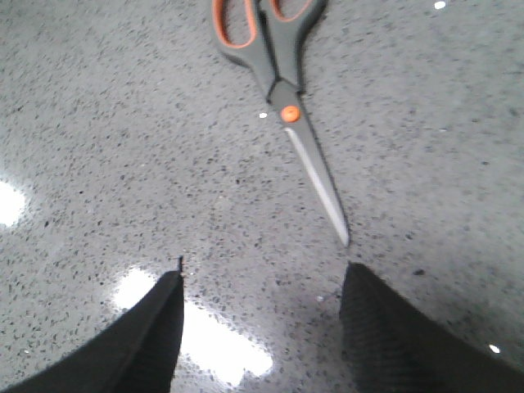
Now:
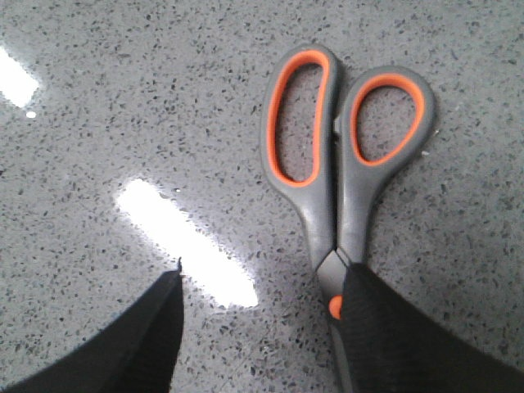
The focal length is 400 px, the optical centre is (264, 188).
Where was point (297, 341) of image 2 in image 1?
[266, 152]
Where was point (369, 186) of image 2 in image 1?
[292, 33]
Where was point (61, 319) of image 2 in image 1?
[81, 192]
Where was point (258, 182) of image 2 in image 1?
[216, 62]
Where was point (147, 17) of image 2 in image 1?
out of view
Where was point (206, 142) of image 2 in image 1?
[174, 48]
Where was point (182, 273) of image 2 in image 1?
[171, 134]
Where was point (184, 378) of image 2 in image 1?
[186, 202]
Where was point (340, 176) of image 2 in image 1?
[271, 35]
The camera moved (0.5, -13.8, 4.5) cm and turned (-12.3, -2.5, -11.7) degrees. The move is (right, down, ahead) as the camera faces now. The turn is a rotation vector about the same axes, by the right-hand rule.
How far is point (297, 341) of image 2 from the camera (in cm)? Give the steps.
In image 1: (266, 152)
Lens distortion: small
Corrected for the turn = (266, 152) rotated by (12.3, 2.5, 11.7) degrees = (301, 66)
Disparity in y = 66 - 341 = -275 px
Pixels from centre = 66 - 188 = -122 px
Depth = (focal length * move down - pixels from centre * move ahead) / disparity = (400 * (-13.8) - (-122) * 4.5) / (-275) = (-5520 - (-549)) / (-275) = -4971 / (-275) = 18.1 cm
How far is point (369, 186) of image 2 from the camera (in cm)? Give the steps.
In image 1: (292, 33)
Lens distortion: small
Corrected for the turn = (292, 33) rotated by (12.3, 2.5, 11.7) degrees = (358, -65)
Disparity in y = -65 - 186 = -251 px
Pixels from centre = -65 - 188 = -253 px
Depth = (focal length * move down - pixels from centre * move ahead) / disparity = (400 * (-13.8) - (-253) * 4.5) / (-251) = (-5520 - (-1138.5)) / (-251) = -4381.5 / (-251) = 17.5 cm
